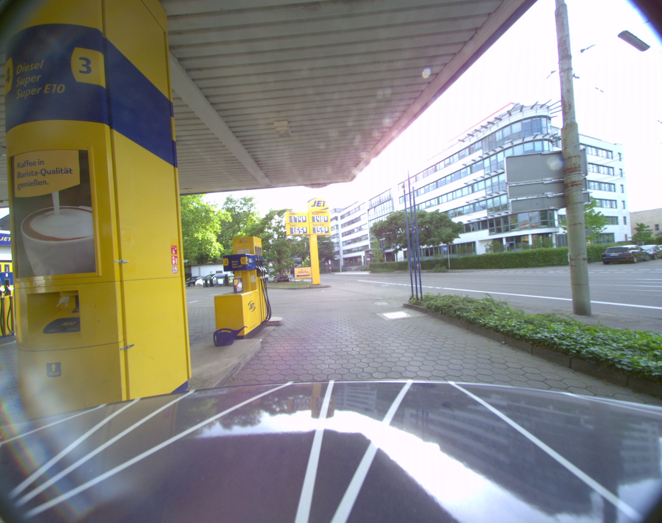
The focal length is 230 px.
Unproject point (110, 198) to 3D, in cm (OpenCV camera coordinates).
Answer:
(-189, -56, 198)

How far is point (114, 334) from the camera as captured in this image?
193 centimetres

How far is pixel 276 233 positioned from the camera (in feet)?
85.6

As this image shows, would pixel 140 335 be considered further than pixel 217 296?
No

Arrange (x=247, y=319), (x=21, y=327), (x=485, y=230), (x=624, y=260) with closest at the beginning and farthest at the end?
(x=21, y=327)
(x=247, y=319)
(x=624, y=260)
(x=485, y=230)

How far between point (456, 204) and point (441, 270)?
16828 mm

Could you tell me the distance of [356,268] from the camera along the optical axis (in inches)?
2477

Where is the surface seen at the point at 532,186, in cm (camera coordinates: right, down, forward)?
(542, -209, 628)

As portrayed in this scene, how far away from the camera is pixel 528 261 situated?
24.4 metres

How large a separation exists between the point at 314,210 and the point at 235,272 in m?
16.6

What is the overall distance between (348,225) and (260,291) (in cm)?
7433

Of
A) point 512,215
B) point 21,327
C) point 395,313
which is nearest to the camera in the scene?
point 21,327

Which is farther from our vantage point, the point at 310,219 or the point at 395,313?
the point at 310,219

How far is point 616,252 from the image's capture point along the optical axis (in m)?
20.9

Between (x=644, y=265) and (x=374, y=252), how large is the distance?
36920mm

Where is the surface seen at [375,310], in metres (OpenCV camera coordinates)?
(1.65, 1.78, 8.87)

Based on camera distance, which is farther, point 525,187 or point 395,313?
point 395,313

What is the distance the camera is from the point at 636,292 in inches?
365

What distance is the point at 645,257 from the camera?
21.7 metres

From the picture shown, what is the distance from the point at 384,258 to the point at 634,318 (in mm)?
50042

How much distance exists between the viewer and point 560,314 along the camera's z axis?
6830 millimetres

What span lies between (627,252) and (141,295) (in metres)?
33.4

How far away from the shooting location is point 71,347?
1.75 meters
